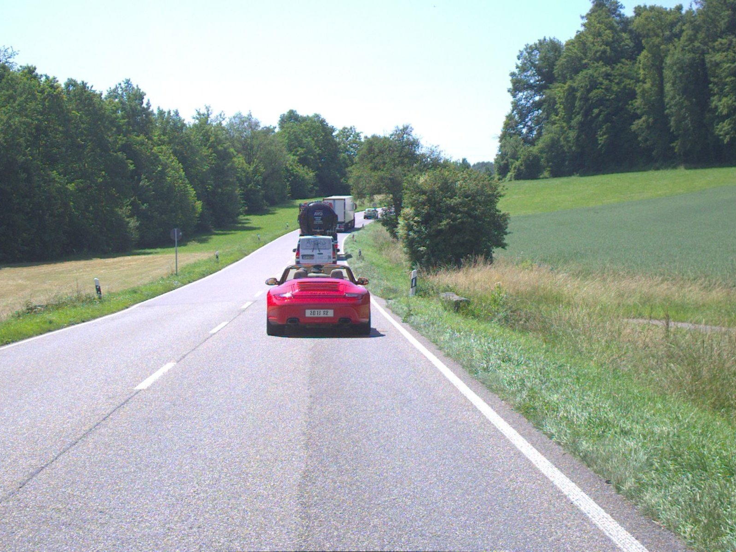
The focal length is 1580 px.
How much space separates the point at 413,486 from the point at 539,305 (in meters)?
30.9

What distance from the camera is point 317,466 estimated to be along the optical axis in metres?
11.6

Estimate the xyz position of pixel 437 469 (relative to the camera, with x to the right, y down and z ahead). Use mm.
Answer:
(496, 1372, 11269)

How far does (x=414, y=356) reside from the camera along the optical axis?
76.6ft

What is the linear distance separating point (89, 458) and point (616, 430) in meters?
4.07

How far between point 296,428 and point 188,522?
4.84 metres

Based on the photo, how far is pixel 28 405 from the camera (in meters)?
16.5

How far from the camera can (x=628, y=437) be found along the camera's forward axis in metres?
12.1

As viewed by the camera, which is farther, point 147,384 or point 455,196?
point 455,196

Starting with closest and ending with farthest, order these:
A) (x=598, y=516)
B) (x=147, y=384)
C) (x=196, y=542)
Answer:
(x=196, y=542) → (x=598, y=516) → (x=147, y=384)

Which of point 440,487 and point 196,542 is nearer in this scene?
point 196,542

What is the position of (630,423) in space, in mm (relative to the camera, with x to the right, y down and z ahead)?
(2320, 1296, 13952)

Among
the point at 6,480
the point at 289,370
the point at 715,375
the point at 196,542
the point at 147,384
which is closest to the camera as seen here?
the point at 196,542

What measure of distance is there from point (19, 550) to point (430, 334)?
828 inches

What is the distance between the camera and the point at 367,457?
1187cm

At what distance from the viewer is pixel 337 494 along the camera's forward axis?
1003 centimetres

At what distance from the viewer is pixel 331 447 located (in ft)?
41.2

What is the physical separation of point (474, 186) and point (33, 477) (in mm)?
65061

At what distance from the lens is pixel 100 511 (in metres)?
9.39

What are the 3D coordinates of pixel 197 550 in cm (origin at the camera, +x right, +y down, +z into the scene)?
(-89, 142, 820)

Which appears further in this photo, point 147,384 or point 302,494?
point 147,384

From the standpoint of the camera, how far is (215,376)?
1944 cm

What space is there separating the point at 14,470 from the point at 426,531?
385 cm
